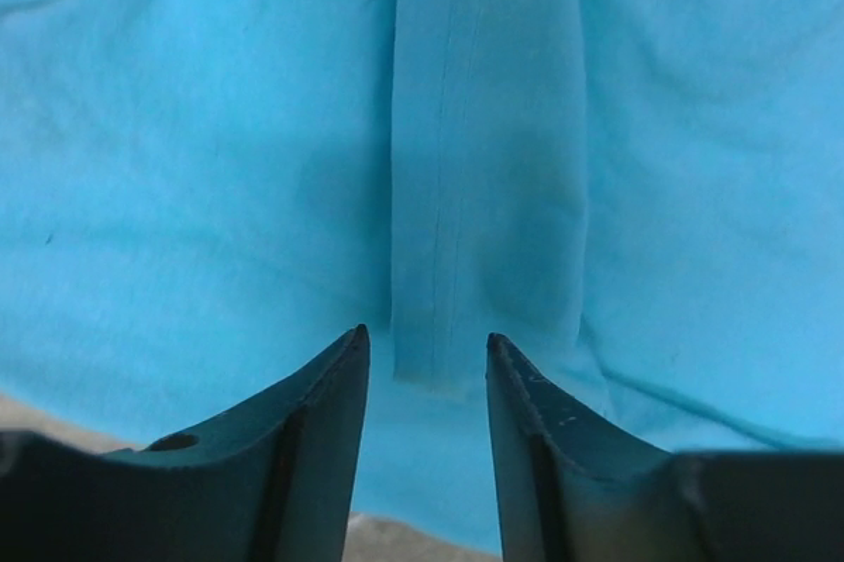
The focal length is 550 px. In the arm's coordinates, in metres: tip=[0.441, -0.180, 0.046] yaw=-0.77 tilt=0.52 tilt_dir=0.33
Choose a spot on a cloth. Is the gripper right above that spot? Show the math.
Cloth: at (609, 151)
Going straight down, the gripper lands at: (411, 305)
Error right in the image ≈ 0.062 m
Error up in the image ≈ 0.045 m
Image right, in the arm's axes = (cos(yaw), sin(yaw)) = (cos(-0.77), sin(-0.77)) = (0.718, -0.696)
Image up, in the arm's axes = (-sin(yaw), cos(yaw)) = (0.696, 0.718)
Move = error right × image right + error up × image up = 0.062 × (0.718, -0.696) + 0.045 × (0.696, 0.718) = (0.076, -0.011) m
New position = tip + move = (0.441, -0.180) + (0.076, -0.011) = (0.517, -0.191) m
Distance to move = √(0.076² + (-0.011)²) = 0.077 m
Lined up (within 0.02 m)? 0.077 ≥ 0.02, so no
